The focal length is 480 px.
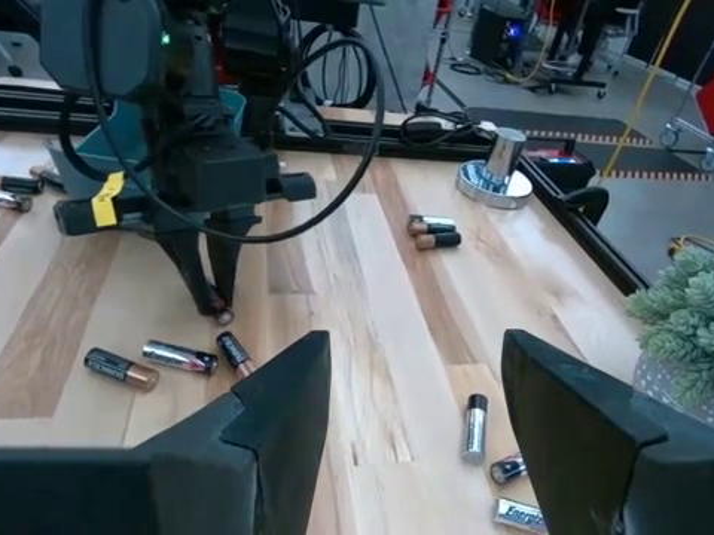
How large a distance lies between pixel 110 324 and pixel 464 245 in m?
0.346

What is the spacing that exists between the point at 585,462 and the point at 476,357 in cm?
32.7

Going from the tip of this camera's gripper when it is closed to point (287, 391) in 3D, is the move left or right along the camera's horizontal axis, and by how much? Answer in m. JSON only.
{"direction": "left", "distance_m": 0.024}

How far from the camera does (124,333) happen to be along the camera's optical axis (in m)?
0.354

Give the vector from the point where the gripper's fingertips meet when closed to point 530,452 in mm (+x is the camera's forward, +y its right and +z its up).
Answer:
(-22, 18, -15)

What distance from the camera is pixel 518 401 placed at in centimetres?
9.1

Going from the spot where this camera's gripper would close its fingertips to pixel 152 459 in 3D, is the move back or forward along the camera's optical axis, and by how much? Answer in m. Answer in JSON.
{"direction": "back", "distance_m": 0.071}

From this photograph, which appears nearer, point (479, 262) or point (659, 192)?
point (479, 262)

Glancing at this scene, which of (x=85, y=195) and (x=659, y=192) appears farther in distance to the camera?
(x=659, y=192)

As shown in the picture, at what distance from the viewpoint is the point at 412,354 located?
0.379 meters

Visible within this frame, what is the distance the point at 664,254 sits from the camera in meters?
2.355

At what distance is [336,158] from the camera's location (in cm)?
64.7

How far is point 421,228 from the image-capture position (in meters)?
0.516

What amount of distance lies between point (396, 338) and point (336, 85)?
1.260 metres

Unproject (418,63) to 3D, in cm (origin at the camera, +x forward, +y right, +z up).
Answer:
(230.2, 29.8, 98.3)

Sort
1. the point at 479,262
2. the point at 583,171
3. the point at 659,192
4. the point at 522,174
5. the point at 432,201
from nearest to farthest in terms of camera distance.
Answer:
the point at 479,262, the point at 432,201, the point at 522,174, the point at 583,171, the point at 659,192

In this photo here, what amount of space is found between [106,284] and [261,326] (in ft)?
0.434

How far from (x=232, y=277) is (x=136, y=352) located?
0.285 feet

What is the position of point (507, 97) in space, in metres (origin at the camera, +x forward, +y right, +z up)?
(3.972, 1.262, 1.420)

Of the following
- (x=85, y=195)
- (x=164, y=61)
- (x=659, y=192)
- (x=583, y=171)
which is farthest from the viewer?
(x=659, y=192)

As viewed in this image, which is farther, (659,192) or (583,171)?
(659,192)

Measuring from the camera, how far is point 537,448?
0.084 meters

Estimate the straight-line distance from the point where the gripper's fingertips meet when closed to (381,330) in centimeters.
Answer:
28.9

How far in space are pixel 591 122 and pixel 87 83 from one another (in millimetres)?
4163

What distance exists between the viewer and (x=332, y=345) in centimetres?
37.4

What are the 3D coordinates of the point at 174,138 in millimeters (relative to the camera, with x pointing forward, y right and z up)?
(316, -119, 84)

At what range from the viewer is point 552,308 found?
454mm
